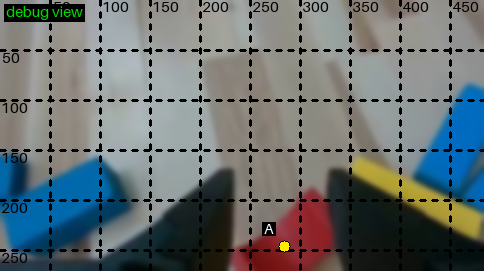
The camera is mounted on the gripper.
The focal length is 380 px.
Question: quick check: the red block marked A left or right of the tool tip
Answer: right

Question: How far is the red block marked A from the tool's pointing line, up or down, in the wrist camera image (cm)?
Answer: 7.9 down

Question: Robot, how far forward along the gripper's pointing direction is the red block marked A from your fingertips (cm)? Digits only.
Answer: 7.5

